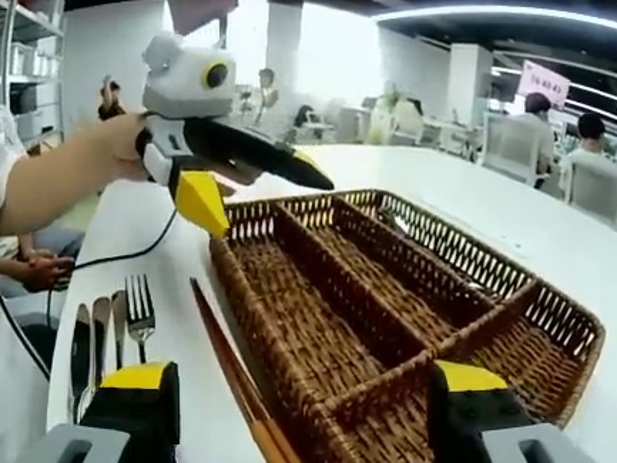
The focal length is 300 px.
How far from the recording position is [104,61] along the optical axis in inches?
117.57

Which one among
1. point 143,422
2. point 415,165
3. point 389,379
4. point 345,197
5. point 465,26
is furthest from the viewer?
point 465,26

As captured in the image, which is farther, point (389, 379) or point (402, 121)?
point (402, 121)

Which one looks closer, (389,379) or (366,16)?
(389,379)

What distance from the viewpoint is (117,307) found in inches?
9.04

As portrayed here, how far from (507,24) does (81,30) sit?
6434mm

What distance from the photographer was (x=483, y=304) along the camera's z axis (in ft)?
0.690

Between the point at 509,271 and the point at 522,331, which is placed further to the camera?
the point at 509,271

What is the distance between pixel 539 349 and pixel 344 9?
563.3cm

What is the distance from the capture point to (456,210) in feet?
1.714

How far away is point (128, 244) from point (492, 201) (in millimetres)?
718

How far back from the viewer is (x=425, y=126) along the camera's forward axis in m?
3.477

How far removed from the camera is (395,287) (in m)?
0.287

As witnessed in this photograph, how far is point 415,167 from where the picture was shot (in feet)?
2.751

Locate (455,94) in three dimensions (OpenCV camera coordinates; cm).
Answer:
(296.6, -275.9, 511.8)

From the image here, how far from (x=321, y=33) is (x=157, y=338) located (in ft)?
17.381

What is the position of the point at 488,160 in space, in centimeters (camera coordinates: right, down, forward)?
(133.3, -53.4, 191.4)

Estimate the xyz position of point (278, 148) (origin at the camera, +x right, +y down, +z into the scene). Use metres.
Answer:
(-0.026, -0.074, 0.264)

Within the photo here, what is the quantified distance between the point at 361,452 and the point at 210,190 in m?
0.181

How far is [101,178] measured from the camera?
25.0 centimetres

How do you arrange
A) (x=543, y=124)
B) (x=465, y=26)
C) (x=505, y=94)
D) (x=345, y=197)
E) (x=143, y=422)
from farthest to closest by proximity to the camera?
(x=465, y=26)
(x=505, y=94)
(x=543, y=124)
(x=345, y=197)
(x=143, y=422)

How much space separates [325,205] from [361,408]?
277 mm

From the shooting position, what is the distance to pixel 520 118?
5.318 feet
